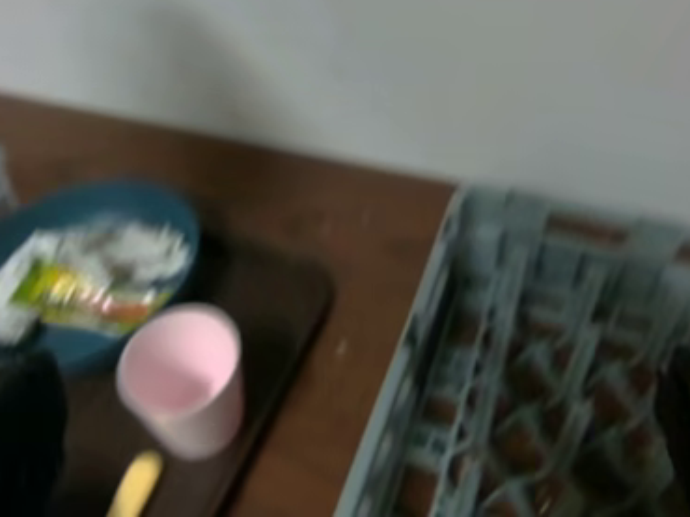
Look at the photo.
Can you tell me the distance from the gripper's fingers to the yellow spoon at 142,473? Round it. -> 38 cm
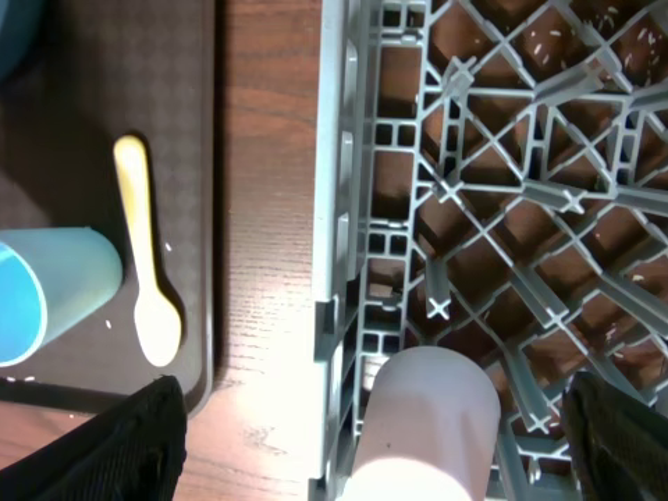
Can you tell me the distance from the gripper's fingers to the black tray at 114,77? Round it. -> 30 cm
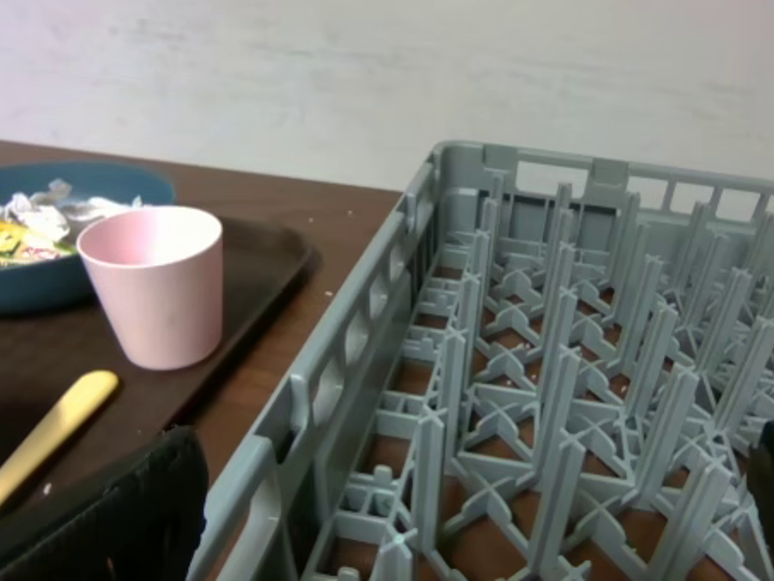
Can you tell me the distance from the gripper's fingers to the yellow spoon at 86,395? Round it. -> 31 cm
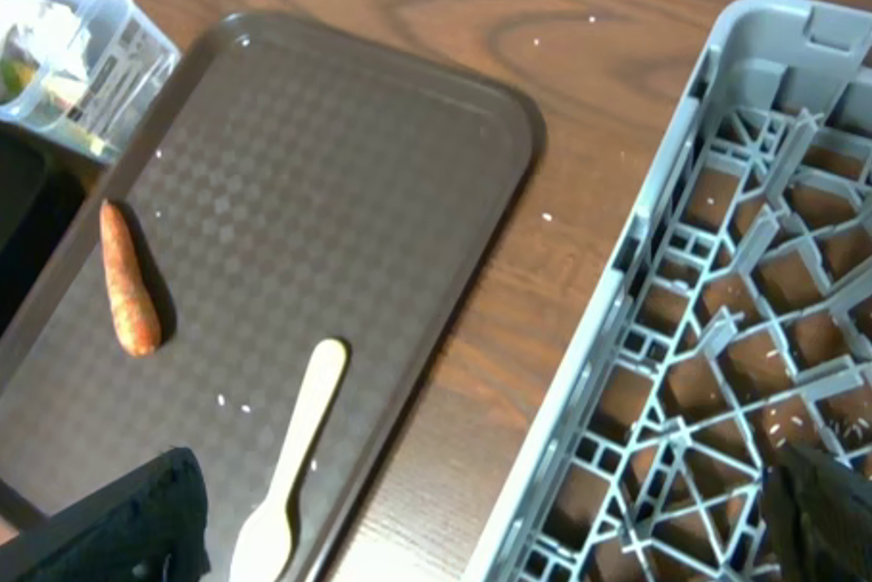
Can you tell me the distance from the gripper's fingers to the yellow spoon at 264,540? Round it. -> 33 cm
